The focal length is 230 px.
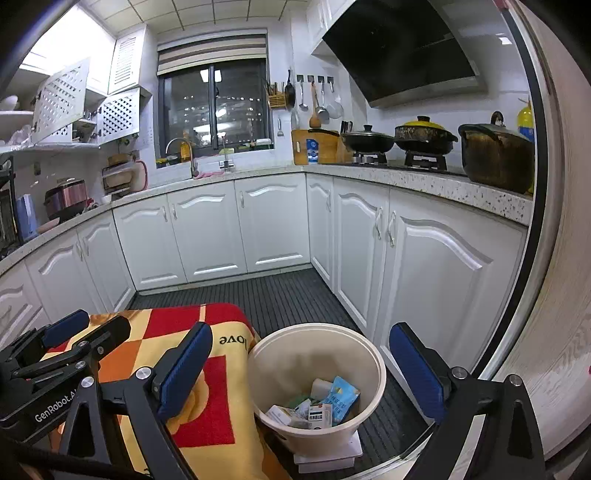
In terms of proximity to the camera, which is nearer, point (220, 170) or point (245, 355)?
point (245, 355)

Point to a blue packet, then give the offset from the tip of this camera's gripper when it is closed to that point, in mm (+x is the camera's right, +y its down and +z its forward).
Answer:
[342, 399], offset (102, 280, 325)

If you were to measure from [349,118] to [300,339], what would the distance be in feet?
5.456

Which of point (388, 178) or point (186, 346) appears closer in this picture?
point (186, 346)

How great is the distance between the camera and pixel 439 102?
30.53 inches

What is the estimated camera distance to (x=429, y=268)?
51.7 cm

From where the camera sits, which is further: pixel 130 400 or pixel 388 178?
pixel 388 178

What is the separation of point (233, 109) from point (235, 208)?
1120mm

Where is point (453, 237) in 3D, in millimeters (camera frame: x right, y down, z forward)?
(345, -56, 416)

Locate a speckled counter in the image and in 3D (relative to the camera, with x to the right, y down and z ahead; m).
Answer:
(425, 180), at (0.290, -0.186, 0.436)

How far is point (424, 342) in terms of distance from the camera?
559mm

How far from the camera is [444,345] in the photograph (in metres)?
0.475

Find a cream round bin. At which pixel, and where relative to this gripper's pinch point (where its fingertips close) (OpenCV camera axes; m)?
(375, 364), offset (0.147, 0.156, 0.256)

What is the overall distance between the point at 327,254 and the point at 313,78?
1.426 metres

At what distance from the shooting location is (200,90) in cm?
152.8

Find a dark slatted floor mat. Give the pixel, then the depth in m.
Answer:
(281, 295), 1.414 m

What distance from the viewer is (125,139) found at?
4.512ft

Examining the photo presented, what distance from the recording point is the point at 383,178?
1.970ft

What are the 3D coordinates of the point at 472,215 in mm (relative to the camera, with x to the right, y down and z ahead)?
(349, -94, 351)

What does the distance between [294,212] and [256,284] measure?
0.557 metres

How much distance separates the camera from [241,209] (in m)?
1.413
